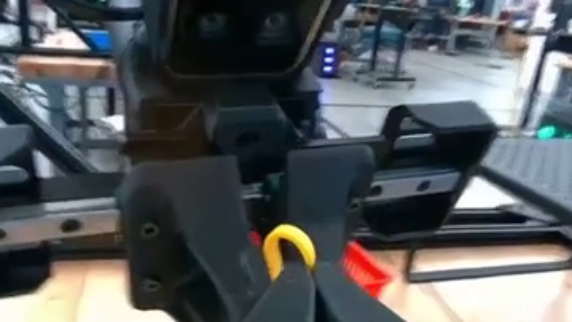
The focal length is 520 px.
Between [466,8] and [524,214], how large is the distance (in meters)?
4.852

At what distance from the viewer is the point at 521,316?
19.58 inches

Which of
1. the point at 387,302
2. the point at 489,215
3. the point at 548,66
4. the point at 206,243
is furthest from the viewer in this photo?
the point at 548,66

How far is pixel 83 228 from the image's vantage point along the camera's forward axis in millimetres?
149

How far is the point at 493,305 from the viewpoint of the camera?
0.511 m

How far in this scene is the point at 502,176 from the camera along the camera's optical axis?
0.405m

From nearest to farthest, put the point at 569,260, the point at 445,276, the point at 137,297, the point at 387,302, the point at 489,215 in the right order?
the point at 137,297 → the point at 387,302 → the point at 445,276 → the point at 569,260 → the point at 489,215

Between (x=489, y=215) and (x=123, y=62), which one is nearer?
(x=123, y=62)

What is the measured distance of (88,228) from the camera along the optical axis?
15.0 cm

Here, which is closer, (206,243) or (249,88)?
(206,243)

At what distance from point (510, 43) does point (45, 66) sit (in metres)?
4.487

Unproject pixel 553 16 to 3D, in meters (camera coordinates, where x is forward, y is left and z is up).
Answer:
(3.873, -1.926, 1.031)

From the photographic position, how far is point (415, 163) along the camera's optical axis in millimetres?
189

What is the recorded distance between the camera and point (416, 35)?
5.265 metres

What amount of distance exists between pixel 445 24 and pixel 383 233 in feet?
17.623

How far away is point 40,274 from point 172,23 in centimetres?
9.1

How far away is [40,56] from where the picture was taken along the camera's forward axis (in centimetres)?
169.5

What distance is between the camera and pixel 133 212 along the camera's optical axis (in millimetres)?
134

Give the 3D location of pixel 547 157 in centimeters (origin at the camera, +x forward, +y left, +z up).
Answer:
(46.9, -23.2, 0.3)

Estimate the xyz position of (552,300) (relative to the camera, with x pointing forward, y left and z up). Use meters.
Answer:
(0.529, -0.272, -0.143)

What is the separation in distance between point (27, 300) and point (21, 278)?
1.075 feet

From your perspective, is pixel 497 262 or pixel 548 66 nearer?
pixel 497 262

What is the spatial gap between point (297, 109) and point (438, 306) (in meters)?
0.391
